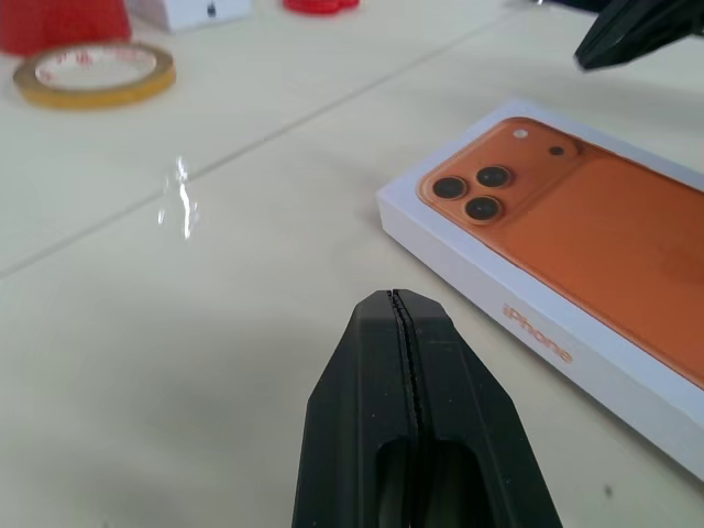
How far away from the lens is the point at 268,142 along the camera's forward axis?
0.275m

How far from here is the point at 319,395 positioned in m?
0.066

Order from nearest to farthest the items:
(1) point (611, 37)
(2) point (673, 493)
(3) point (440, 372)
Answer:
(3) point (440, 372) → (2) point (673, 493) → (1) point (611, 37)

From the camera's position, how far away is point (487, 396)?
6.5 cm

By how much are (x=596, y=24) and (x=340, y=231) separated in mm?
142

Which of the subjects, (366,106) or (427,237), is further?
(366,106)

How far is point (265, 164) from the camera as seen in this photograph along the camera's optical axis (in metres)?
0.257

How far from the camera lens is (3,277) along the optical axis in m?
0.187

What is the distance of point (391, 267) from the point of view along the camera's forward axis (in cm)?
20.0

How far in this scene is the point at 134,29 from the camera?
42.1 centimetres

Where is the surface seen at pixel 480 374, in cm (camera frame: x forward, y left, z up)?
(6.8, -2.0, -1.7)

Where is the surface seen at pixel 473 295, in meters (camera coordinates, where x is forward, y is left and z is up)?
(0.177, -0.049, -0.012)

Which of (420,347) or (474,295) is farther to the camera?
(474,295)

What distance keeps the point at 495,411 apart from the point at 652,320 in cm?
11.1

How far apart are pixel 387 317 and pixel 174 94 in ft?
1.024

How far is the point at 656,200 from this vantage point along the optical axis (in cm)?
17.8

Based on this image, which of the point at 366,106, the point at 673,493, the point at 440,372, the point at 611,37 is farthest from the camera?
the point at 366,106

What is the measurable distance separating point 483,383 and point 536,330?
0.328 ft

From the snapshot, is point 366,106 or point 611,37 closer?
point 611,37

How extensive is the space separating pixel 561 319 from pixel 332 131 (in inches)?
7.76

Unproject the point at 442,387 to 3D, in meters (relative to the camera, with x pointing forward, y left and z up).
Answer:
(0.064, -0.013, -0.018)

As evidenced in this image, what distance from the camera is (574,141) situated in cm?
20.5
